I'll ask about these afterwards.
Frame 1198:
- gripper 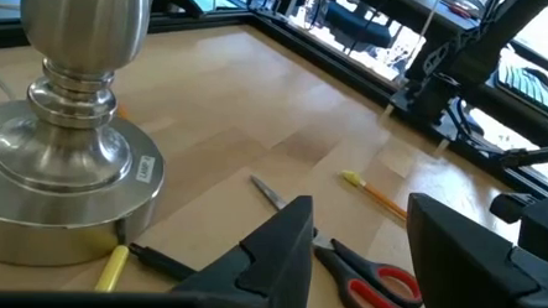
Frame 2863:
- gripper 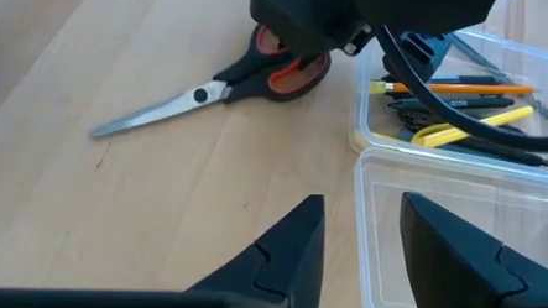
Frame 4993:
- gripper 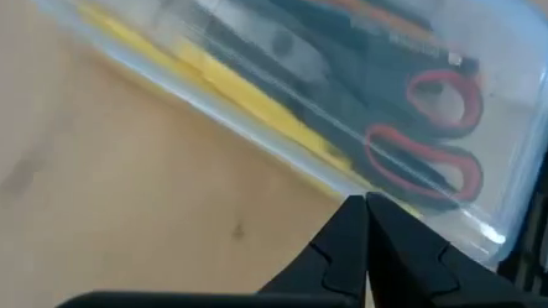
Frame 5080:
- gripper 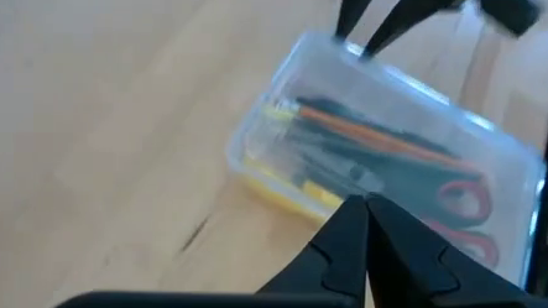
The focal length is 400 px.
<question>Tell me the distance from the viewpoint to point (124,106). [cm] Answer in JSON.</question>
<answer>{"result_cm": 29.6}</answer>
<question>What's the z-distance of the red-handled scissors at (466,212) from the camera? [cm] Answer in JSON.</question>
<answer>{"result_cm": 31.0}</answer>
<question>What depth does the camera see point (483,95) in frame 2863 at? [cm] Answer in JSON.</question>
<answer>{"result_cm": 35.2}</answer>
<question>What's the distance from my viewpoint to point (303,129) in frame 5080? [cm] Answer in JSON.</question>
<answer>{"result_cm": 31.3}</answer>
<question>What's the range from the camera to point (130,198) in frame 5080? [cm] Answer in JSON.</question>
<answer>{"result_cm": 27.2}</answer>
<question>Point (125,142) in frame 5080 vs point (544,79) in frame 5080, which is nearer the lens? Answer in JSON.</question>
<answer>{"result": "point (125,142) in frame 5080"}</answer>
